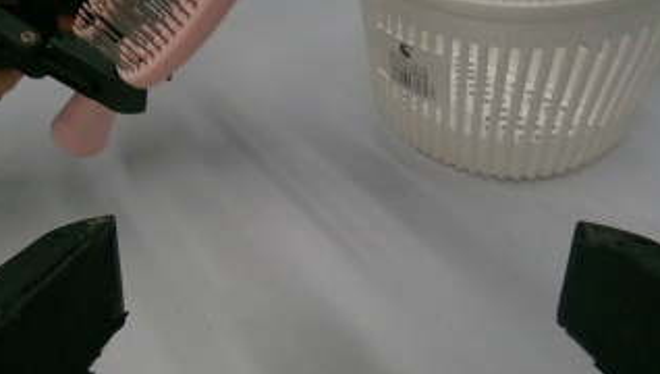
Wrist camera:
depth of the spot at (411, 23)
8.2 inches.
Which is nearer in depth, the spot at (270, 75) or the spot at (196, 362)?
The spot at (196, 362).
What distance separates the spot at (173, 136) from the camera?
12.5 inches.
Tell me the distance between the camera and the spot at (179, 48).
5.0 inches.
Tell me how much more distant the spot at (181, 291) is than the spot at (349, 372).
1.5 inches.
